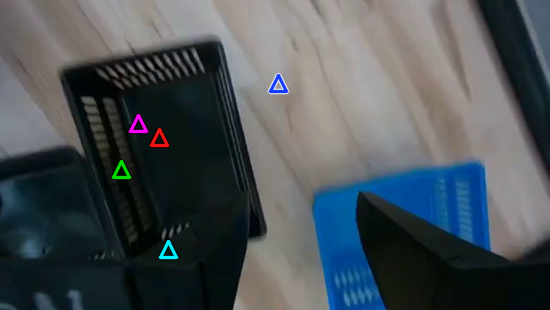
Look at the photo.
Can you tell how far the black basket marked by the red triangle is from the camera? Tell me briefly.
About 256 millimeters.
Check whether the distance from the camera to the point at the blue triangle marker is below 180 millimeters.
no
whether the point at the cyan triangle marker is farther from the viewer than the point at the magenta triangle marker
no
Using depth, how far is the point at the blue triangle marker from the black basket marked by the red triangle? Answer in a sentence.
They're about 121 millimeters apart.
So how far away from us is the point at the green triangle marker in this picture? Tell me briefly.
233 millimeters.
